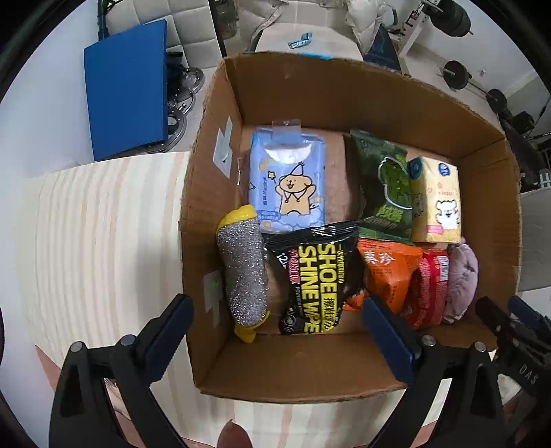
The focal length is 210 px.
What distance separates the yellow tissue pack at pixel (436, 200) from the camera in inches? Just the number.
6.6
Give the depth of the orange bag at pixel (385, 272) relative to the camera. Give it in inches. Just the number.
6.5
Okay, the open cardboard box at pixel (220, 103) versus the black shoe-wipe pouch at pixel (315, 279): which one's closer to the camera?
open cardboard box
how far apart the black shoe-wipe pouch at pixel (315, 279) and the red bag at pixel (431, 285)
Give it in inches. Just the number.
5.2
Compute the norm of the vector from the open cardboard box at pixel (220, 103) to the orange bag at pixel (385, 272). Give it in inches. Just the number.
7.6
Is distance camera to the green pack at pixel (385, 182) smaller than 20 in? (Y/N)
Y.
